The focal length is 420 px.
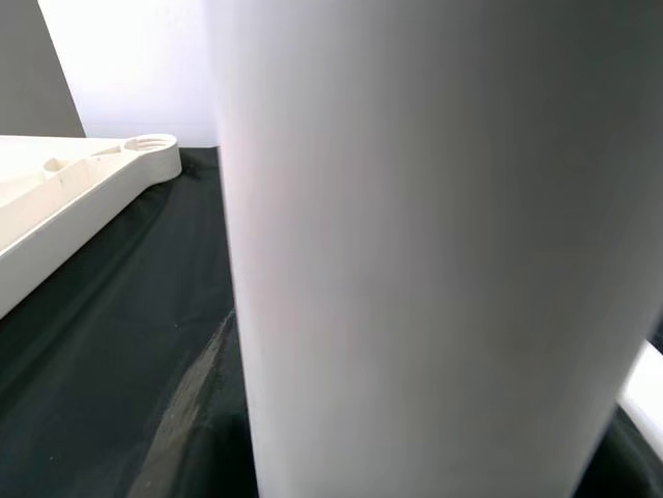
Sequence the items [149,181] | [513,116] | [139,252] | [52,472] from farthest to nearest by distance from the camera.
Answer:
[149,181] → [139,252] → [52,472] → [513,116]

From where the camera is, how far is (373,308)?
1.96 inches

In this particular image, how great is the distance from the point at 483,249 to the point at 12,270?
30.8cm

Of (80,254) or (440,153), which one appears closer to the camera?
(440,153)

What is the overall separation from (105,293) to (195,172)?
0.700ft

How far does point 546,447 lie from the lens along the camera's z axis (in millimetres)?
58

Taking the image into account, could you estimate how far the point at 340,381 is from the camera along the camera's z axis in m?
0.055

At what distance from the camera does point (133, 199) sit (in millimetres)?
387

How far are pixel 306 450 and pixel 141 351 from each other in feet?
0.551

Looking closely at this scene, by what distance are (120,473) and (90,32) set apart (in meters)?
0.466

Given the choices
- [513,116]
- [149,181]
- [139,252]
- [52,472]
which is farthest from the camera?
[149,181]

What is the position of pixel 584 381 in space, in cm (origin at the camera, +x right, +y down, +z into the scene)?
(3.3, 1.8, 5.4)

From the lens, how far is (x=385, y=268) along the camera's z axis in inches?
1.88

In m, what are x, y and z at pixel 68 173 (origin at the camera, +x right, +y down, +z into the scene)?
(-0.225, -0.060, 0.359)

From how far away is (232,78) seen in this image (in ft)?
0.165

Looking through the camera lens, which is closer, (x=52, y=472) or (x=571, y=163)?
(x=571, y=163)

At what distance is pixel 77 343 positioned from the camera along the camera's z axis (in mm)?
211

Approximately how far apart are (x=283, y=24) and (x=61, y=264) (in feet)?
1.043

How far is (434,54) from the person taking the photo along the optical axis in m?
0.039

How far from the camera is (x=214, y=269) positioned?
0.266 m

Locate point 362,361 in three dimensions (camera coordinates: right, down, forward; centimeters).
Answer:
(0.4, 1.5, 5.3)

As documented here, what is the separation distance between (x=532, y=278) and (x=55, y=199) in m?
0.360

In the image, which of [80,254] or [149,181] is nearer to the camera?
[80,254]
